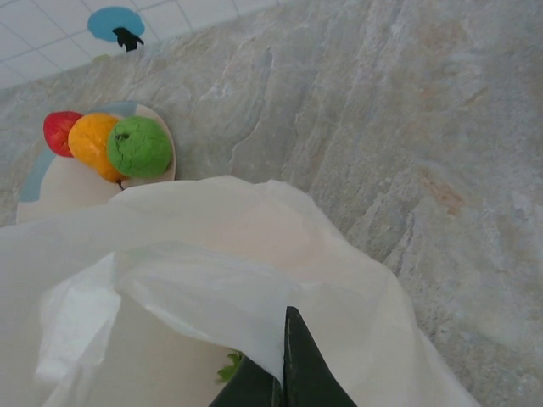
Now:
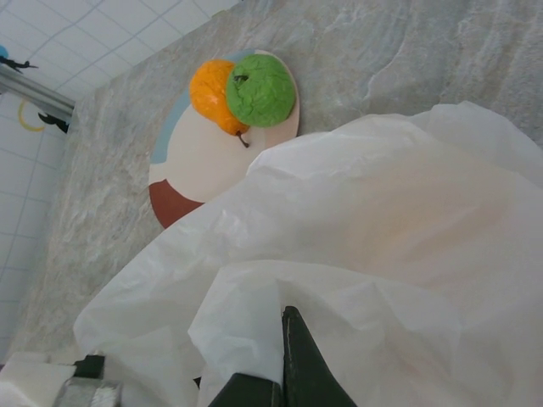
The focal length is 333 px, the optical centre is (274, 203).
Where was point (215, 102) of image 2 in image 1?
[95, 153]
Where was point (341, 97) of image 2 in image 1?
[211, 158]
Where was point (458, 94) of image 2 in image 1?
[293, 168]
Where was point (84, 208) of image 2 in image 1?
out of view
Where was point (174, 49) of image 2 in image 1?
[50, 83]
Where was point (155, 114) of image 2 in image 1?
[26, 149]
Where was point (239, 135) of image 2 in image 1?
[119, 182]
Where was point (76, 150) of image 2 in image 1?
out of view
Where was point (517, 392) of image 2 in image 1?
hidden
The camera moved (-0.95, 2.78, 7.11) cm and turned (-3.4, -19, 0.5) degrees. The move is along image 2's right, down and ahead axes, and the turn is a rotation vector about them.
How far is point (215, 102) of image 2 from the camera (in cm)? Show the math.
In image 1: (95, 153)
Lens distortion: small
With the camera's turn undone = (95, 153) rotated by (3.4, 19, -0.5) degrees = (218, 140)
Disparity in y = 140 - 102 = 38 px
Pixels from centre = 140 - 203 = -63 px
Depth = (focal length × move down - pixels from centre × move ahead) / disparity = (333 × 2.78 - (-63) × 7.11) / 38 = (925.74 - (-447.93)) / 38 = 1373.67 / 38 = 36.1 cm
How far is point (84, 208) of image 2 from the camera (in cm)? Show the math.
In image 1: out of view, so can't triangulate
Estimated depth ≈ 59.4 cm
